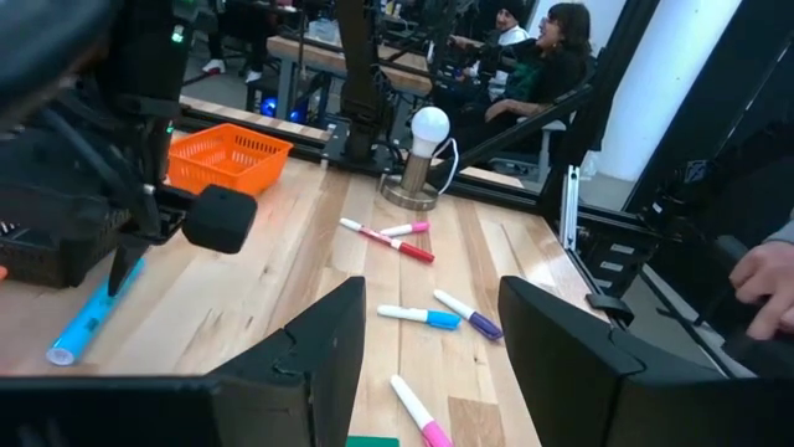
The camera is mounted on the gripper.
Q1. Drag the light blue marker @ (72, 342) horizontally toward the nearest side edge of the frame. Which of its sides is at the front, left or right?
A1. left

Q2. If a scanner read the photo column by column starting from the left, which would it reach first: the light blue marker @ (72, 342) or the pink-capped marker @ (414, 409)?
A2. the light blue marker

